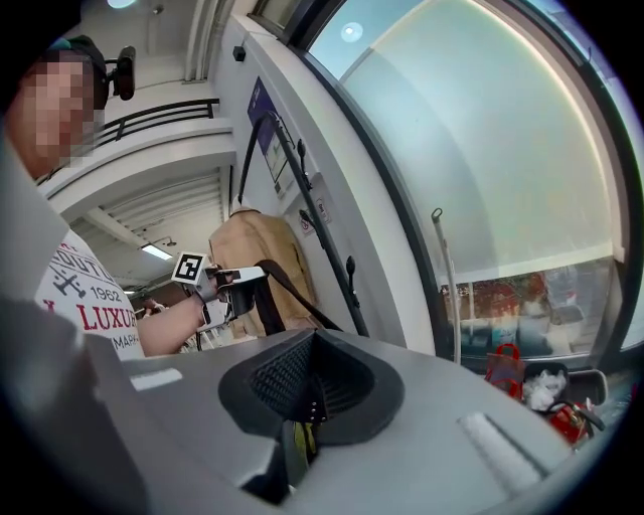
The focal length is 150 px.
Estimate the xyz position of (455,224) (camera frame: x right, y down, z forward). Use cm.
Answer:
(60.2, -13.3, 53.8)

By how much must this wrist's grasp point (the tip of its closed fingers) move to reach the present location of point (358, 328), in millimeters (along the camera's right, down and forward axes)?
(102, 127, 237)

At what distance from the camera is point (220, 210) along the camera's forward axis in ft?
9.268

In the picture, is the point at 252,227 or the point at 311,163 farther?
the point at 252,227

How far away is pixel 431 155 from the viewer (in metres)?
0.506

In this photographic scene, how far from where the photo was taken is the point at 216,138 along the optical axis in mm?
1248

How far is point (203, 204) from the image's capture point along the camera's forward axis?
2.292m

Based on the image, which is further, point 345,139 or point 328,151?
point 345,139

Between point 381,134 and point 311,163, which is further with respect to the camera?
point 381,134

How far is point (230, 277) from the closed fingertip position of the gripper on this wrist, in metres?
0.244

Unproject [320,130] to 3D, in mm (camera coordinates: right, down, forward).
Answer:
(3, -462, 472)

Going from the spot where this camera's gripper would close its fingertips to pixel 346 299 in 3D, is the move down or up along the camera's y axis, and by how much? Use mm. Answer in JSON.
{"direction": "down", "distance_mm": 52}

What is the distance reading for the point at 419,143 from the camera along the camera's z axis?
519 millimetres

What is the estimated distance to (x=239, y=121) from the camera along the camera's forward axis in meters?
1.035

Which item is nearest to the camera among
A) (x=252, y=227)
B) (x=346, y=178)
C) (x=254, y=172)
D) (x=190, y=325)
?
(x=190, y=325)

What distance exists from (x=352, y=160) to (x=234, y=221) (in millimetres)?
721

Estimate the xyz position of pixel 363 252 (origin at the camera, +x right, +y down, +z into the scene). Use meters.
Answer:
(0.158, -0.006, 0.534)

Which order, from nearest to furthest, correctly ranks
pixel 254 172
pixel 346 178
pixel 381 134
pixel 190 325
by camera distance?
1. pixel 190 325
2. pixel 346 178
3. pixel 381 134
4. pixel 254 172

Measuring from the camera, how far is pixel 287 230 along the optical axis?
3.100 feet

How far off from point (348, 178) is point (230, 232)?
0.704m

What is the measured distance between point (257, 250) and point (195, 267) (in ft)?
2.067

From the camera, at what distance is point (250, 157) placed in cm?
56.8

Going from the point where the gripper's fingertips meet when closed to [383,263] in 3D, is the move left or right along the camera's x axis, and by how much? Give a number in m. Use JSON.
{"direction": "right", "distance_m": 0.228}

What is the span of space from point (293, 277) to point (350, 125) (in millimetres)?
871

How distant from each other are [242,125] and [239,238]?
110.7 centimetres

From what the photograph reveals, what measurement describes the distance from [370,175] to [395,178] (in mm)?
137

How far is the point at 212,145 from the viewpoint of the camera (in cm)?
122.4
